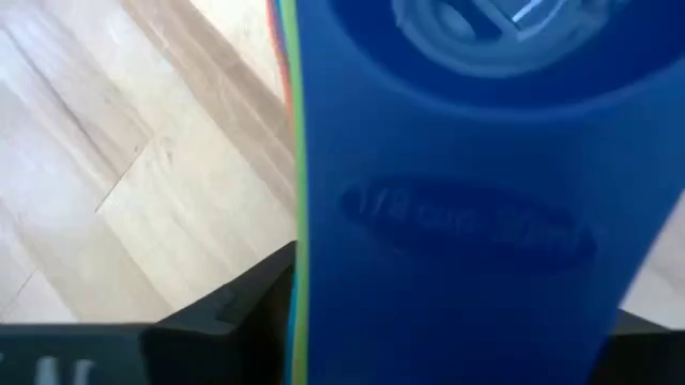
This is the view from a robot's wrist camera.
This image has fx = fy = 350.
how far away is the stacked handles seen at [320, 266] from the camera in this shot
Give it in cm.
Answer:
5.5
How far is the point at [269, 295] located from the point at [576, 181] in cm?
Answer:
5.8
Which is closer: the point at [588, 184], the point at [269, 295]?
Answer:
point at [588, 184]
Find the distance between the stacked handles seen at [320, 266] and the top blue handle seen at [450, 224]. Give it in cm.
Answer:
2.1
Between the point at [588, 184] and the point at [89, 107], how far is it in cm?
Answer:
17.8
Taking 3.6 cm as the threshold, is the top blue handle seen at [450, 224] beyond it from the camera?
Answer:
yep
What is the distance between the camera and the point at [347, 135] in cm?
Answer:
5.0
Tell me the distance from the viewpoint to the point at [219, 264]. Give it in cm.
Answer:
13.7
